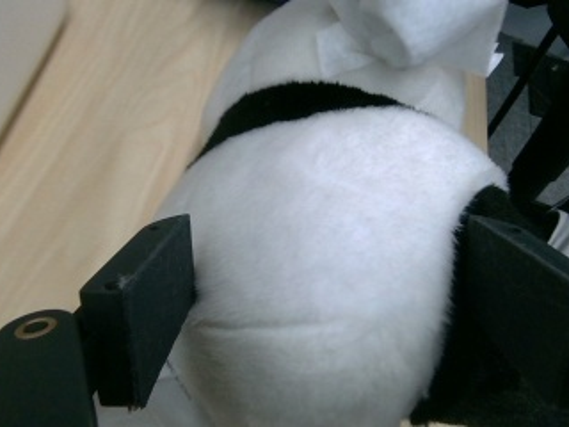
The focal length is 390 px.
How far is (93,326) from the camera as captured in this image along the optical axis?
0.066 m

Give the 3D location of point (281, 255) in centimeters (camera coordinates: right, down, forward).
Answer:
(-0.1, 1.0, 9.2)

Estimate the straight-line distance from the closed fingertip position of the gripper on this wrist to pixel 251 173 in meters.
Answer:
0.032

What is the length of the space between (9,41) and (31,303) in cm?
15.6

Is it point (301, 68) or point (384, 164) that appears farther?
point (301, 68)

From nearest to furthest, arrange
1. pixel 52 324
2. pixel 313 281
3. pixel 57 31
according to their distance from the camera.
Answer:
pixel 52 324, pixel 313 281, pixel 57 31

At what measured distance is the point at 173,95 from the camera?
27.9cm

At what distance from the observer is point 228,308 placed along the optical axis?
0.301ft

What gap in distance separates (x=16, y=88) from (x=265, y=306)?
0.820ft

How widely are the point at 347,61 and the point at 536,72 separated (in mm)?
1515

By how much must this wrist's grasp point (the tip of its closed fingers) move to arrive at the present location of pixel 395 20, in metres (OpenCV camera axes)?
(0.025, -0.072, 0.015)

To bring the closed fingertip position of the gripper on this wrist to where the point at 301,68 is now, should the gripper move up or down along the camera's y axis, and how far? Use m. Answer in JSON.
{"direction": "up", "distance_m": 0.066}

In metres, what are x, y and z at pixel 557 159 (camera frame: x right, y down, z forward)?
(0.351, -0.070, 0.484)

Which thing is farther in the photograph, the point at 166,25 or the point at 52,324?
the point at 166,25

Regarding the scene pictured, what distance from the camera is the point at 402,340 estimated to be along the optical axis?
86 mm

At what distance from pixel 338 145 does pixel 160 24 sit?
0.271m

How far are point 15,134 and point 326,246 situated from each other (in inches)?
9.87

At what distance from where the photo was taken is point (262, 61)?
16.8 centimetres

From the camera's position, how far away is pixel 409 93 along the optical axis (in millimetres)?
150

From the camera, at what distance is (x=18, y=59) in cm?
24.4

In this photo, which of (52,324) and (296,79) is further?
(296,79)

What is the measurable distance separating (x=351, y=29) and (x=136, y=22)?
22.6 cm

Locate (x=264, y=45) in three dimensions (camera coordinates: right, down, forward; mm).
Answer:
(-9, -75, 173)

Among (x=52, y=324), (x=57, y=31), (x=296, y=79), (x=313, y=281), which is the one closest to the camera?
(x=52, y=324)

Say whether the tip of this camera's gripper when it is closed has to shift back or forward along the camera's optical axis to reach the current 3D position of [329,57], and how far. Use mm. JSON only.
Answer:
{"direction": "forward", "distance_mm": 39}

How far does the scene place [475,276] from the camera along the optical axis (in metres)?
0.089

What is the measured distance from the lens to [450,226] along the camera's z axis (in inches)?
3.71
